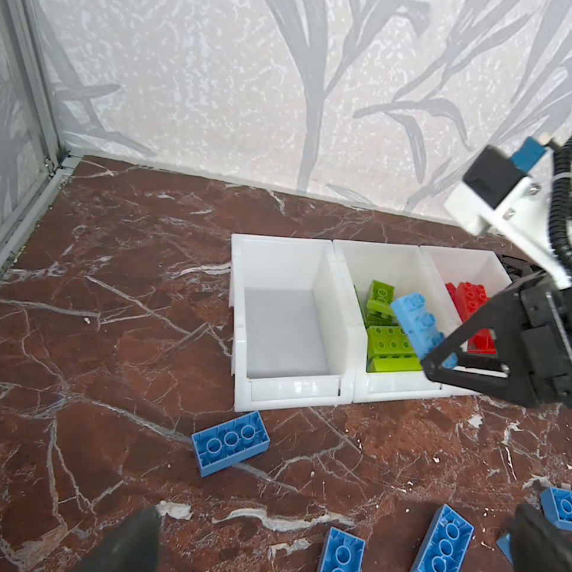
**To carry something from the blue studded plastic brick at (x=448, y=538) over to the blue lego at (x=231, y=442), which direction in the camera image does the arm travel, left or right?**
left

**To bring the studs-up brick at (x=416, y=319) and the gripper together by moving only the gripper, which way should it go in the camera view: left or right?**
right

**If someone said the studs-up brick at (x=416, y=319) is to the right of the blue lego at (x=231, y=442) in this photo, would they be right?**
yes

